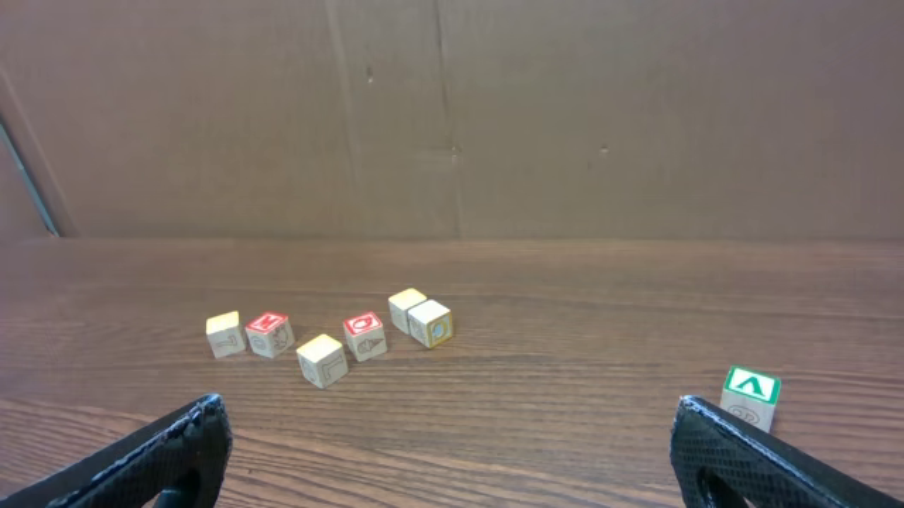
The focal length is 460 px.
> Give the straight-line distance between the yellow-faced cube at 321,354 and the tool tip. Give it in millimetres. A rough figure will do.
about 318 mm
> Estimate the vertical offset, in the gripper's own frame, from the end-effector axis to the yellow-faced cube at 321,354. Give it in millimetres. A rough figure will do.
down by 170 mm
